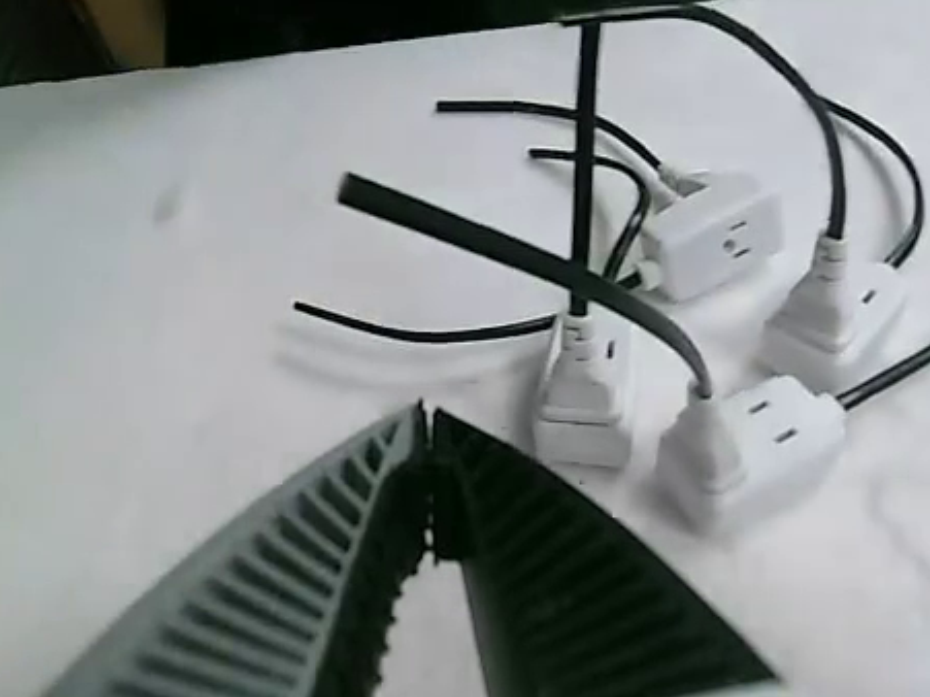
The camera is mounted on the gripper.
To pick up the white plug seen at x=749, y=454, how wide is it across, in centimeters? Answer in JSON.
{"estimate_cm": 3.5}
